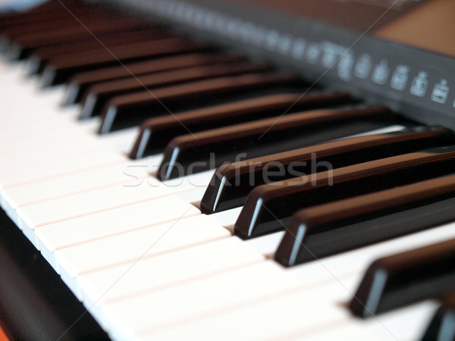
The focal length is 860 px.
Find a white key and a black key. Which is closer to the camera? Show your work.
White key: at (196, 298), depth ≈ 19.7 cm
Black key: at (267, 139), depth ≈ 27.1 cm
Comparison: 19.7 < 27.1
Closer: white key
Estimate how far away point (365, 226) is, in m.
0.21
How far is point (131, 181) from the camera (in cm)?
26.0
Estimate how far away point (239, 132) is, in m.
0.27
